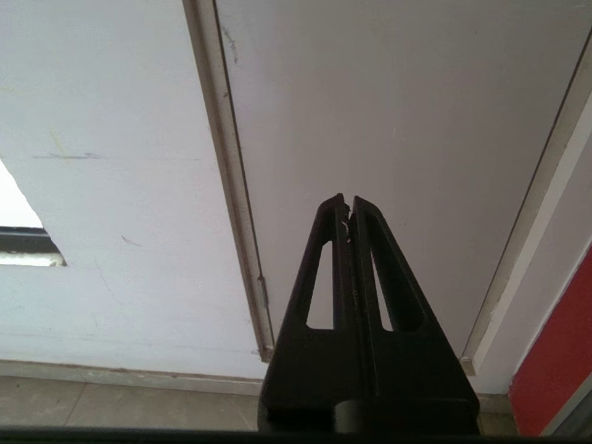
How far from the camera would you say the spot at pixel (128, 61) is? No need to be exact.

23 inches.

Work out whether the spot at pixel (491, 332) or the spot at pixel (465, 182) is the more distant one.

The spot at pixel (491, 332).

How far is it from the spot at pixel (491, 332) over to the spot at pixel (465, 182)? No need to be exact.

17 inches.

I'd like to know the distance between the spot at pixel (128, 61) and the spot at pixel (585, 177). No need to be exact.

28 inches.

